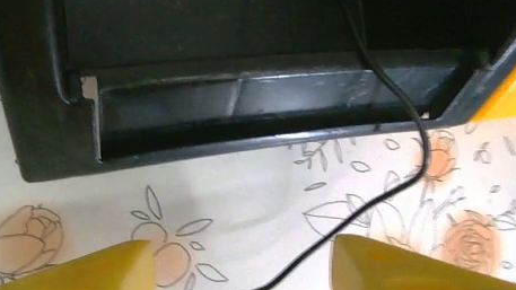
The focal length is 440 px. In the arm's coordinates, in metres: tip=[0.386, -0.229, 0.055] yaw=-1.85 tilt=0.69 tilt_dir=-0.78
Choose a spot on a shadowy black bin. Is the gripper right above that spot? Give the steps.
Shadowy black bin: pixel (233, 63)
Where the gripper would land: (193, 232)
Gap right in the image: about -0.005 m (measured parallel to the ground, though from here the point appears right of the landing spot)
Gap up in the image: about 0.040 m
Image right, in the arm's axes = (cos(yaw), sin(yaw)) = (cos(-1.85), sin(-1.85)) = (-0.276, -0.961)
Image up, in the arm's axes = (-sin(yaw), cos(yaw)) = (0.961, -0.276)
Move = gap right * image right + gap up * image up = -0.005 * (-0.276, -0.961) + 0.040 * (0.961, -0.276) = (0.040, -0.006) m
Goal = tip + move = (0.386, -0.229) + (0.040, -0.006) = (0.426, -0.235) m
Length of the move = sqrt(0.040^2 + (-0.006)^2) = 0.040 m
Lined up (within 0.02 m)? 0.040 >= 0.02, so no
